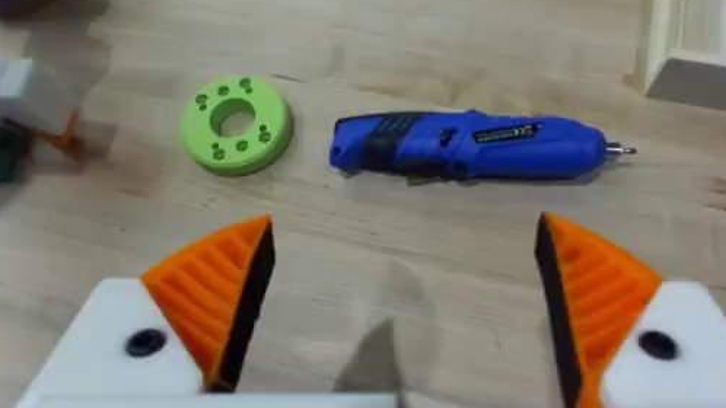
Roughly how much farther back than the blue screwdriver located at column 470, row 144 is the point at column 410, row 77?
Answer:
~7.8 centimetres.
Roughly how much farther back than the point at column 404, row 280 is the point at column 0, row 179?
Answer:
~6.3 centimetres.
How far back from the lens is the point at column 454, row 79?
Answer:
~45.4 centimetres.
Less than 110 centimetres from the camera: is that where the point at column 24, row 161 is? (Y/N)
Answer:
Y.
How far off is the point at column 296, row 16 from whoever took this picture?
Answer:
~50.0 centimetres.
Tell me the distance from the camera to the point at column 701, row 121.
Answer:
~41.2 centimetres.
